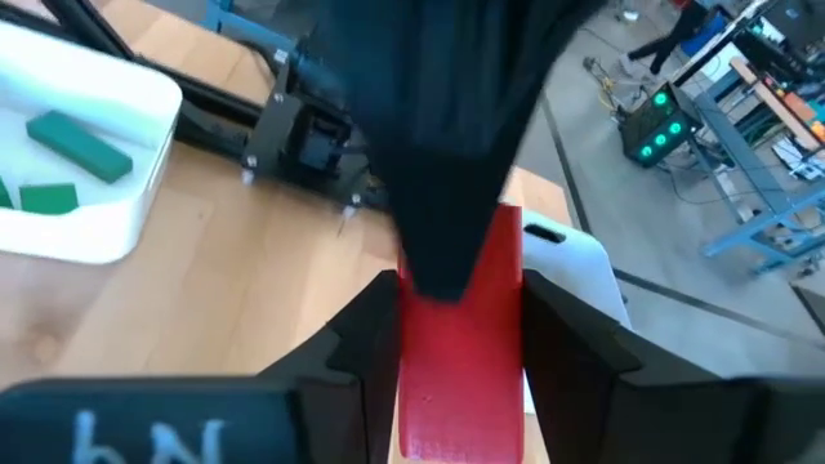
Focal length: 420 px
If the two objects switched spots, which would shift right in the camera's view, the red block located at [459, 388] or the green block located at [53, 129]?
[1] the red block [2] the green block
2
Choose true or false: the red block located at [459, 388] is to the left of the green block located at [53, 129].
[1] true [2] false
2
